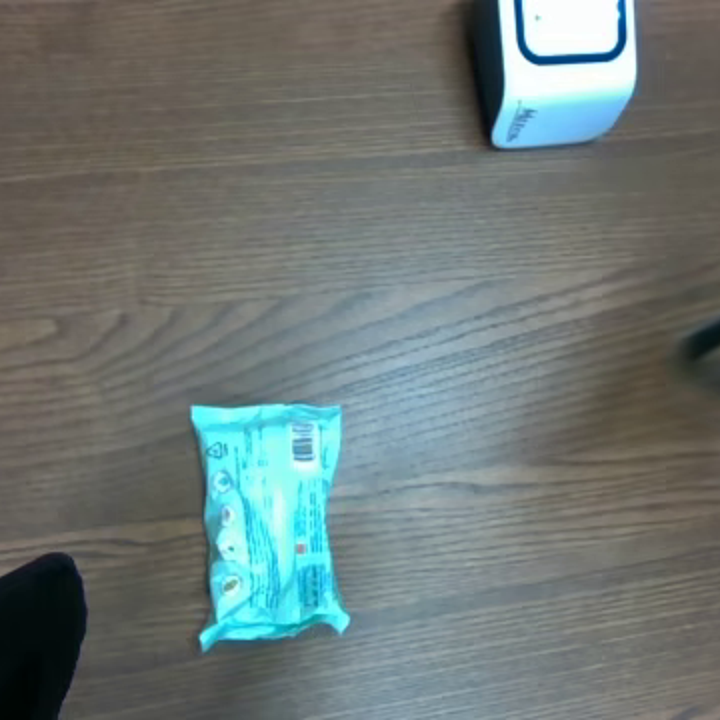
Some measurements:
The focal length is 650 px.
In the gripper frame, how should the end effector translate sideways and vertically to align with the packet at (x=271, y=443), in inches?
Shift 3.2 inches to the left and 5.2 inches down.
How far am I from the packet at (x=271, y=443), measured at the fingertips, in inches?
It's 11.2 inches.
